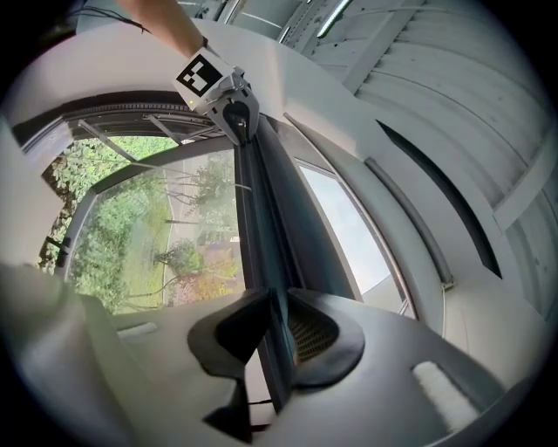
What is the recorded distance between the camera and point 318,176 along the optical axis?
68.4 centimetres

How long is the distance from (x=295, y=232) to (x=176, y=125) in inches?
20.09

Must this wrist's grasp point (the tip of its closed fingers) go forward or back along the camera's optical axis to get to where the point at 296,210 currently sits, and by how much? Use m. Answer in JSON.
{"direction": "forward", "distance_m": 0.050}

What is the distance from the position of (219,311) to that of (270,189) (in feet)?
0.50

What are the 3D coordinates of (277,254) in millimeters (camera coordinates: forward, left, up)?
(133, 0, -31)

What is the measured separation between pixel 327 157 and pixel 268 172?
0.12 metres

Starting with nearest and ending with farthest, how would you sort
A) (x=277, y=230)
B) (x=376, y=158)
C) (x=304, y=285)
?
(x=304, y=285)
(x=277, y=230)
(x=376, y=158)

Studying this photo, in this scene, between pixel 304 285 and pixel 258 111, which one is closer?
pixel 304 285

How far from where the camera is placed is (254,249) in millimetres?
137

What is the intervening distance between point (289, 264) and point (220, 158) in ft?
1.36

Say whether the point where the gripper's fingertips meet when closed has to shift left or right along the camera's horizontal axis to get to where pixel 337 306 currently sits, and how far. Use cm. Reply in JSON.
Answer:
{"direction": "right", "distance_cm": 4.2}

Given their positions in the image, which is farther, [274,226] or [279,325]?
[274,226]

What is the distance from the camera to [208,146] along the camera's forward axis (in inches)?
15.40

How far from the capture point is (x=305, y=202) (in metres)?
0.17

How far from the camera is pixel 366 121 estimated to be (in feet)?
1.48

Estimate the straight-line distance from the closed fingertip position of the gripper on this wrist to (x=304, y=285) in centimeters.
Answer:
3.7

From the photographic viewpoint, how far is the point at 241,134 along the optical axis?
9.77 inches

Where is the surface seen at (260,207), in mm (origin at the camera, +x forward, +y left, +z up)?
(156, 20, 19)

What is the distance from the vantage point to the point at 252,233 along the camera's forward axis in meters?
0.14

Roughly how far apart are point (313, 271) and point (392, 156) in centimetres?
84.0

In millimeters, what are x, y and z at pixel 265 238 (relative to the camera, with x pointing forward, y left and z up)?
(138, 12, -16)

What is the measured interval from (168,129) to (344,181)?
54.7 centimetres

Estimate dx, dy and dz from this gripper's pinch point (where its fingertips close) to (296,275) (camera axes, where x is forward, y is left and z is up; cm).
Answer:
(1.9, -2.5, 0.2)

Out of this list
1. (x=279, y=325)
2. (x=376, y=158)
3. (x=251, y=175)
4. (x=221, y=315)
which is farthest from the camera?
(x=376, y=158)

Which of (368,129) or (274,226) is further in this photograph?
(368,129)

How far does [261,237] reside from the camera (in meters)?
0.14

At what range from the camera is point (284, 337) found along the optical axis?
96 mm
